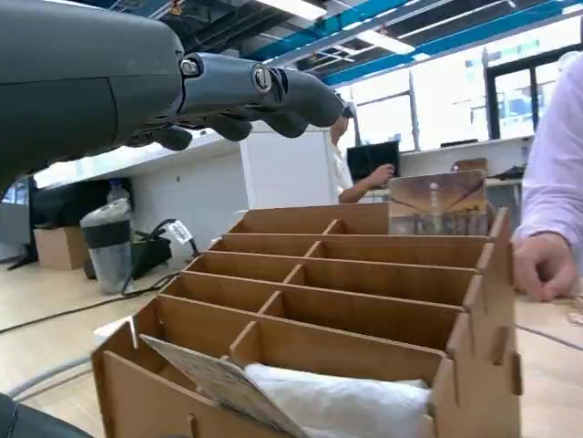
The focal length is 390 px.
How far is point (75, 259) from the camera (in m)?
1.07
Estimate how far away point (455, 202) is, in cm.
22.2
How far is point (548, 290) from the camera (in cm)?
39.7
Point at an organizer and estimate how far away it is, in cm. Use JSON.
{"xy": [314, 296], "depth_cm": 21.1}
